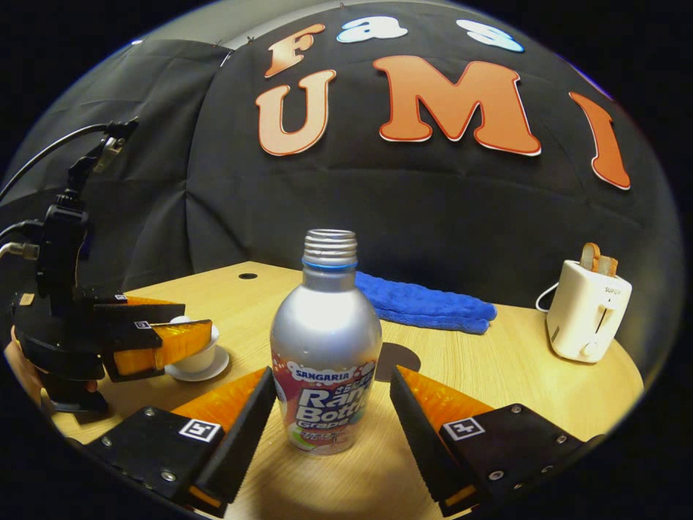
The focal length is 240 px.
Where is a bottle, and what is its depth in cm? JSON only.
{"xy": [326, 352], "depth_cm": 10.4}
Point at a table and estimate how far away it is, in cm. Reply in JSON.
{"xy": [504, 366], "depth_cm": 26.5}
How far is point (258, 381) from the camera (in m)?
0.125
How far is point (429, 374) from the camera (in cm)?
28.0
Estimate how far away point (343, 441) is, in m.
0.137
